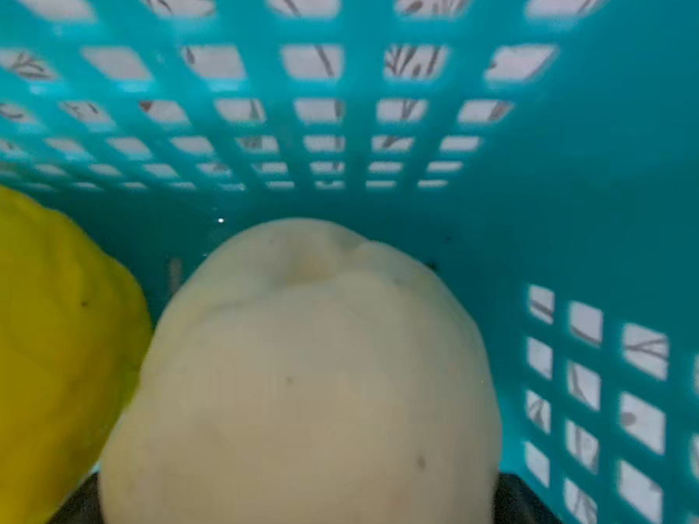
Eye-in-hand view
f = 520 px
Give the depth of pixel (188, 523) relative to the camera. 0.072 m.
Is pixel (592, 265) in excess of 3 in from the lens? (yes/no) Yes.
